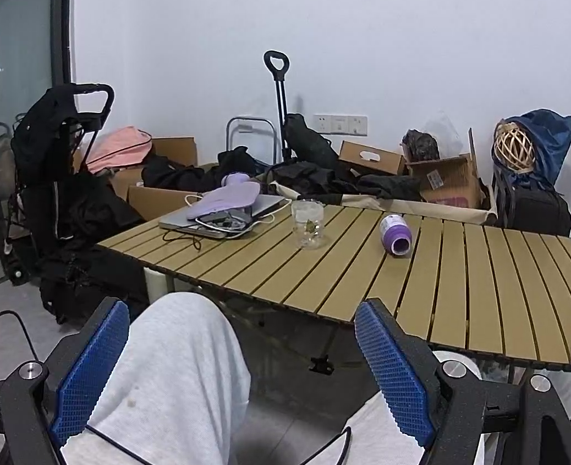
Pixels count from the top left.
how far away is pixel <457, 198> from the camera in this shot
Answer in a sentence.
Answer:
The estimated depth of pixel <457, 198> from the camera is 952 mm.
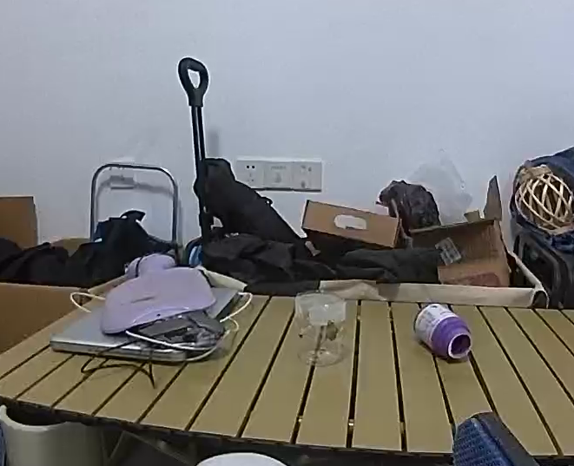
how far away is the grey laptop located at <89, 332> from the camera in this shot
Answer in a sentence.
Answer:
The estimated depth of the grey laptop located at <89, 332> from the camera is 751 mm.
